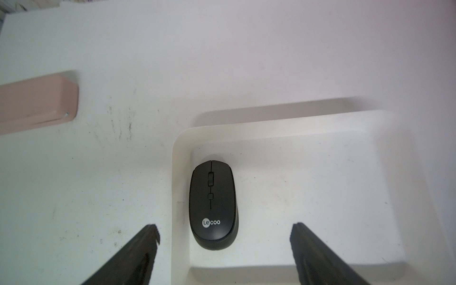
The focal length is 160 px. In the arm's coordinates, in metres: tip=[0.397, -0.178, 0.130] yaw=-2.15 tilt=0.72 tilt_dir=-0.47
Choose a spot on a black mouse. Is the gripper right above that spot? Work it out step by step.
Black mouse: pixel (212, 206)
Spot straight below the gripper: (232, 208)
Offset right in the picture ≈ -0.023 m
Offset up in the picture ≈ 0.002 m
Picture right, in the arm's axes = (cos(yaw), sin(yaw)) = (cos(-2.15), sin(-2.15)) = (-0.547, -0.837)
Picture up, in the arm's axes = (-sin(yaw), cos(yaw)) = (0.837, -0.547)
Move = offset right * picture right + offset up * picture up = -0.023 * (-0.547, -0.837) + 0.002 * (0.837, -0.547) = (0.014, 0.018) m
Target = tip + move = (0.397, -0.178) + (0.014, 0.018) = (0.411, -0.160) m
Length of the move = sqrt(0.014^2 + 0.018^2) = 0.023 m
Lined up (within 0.02 m)? 0.023 >= 0.02, so no
